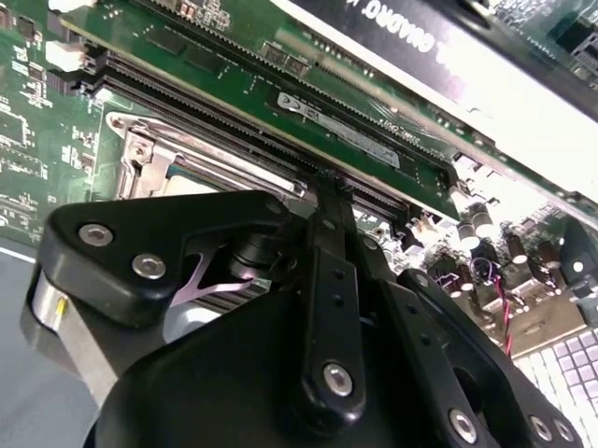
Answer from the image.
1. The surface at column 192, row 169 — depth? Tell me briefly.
160 mm, roughly.
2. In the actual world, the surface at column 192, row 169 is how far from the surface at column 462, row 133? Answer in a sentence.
That's roughly 121 mm.
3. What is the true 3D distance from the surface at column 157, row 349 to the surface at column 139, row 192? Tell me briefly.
Roughly 122 mm.
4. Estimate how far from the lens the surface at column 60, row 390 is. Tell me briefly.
Approximately 187 mm.
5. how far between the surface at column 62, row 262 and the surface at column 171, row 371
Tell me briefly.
Close to 30 mm.
